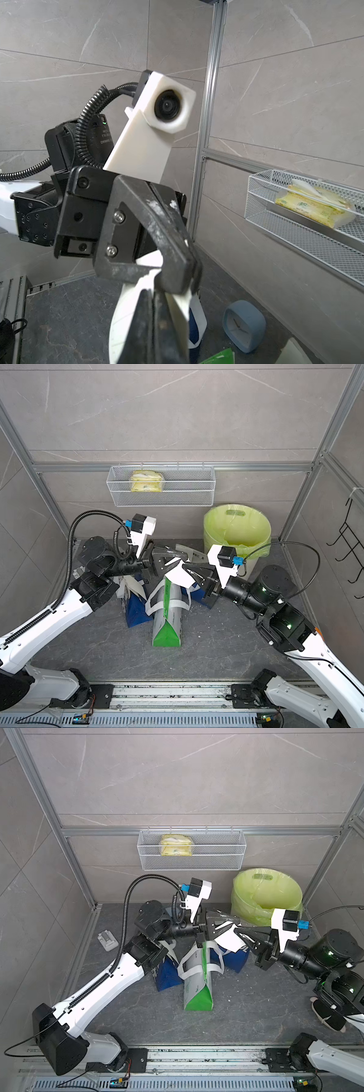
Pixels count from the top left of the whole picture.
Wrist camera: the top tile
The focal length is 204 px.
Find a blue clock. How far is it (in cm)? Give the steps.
Pixel: (244, 324)
Edges: (229, 339), (259, 310)
Size in the image = √((259 − 229)² + (339 − 310)²) = 42 px
True size ≈ 11.1 cm
Distance = focal length × true size ÷ size in the image = 204 × 11.1 ÷ 42 = 53.9 cm
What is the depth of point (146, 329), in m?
0.07
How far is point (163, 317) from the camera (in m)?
0.07
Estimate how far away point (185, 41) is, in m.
0.77
